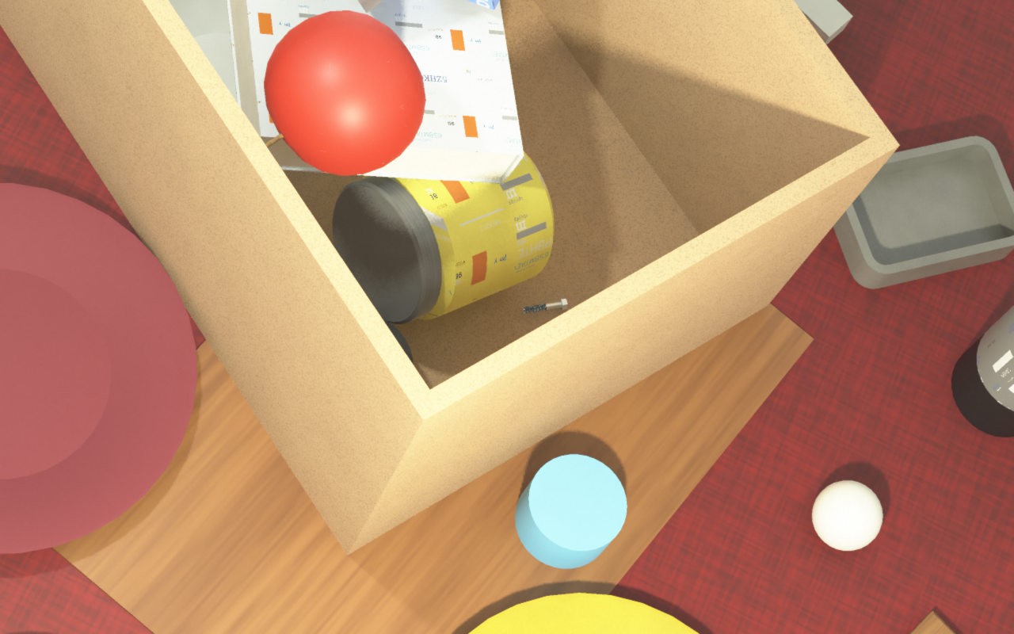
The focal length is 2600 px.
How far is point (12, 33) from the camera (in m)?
1.48
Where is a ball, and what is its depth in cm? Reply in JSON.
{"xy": [847, 515], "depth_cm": 145.3}
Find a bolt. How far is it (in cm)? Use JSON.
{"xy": [547, 306], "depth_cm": 149.2}
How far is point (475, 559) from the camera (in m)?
1.43
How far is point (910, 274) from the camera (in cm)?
155.0
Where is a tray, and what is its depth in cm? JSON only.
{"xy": [929, 214], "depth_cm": 157.9}
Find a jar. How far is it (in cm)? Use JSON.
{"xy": [442, 239], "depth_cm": 139.2}
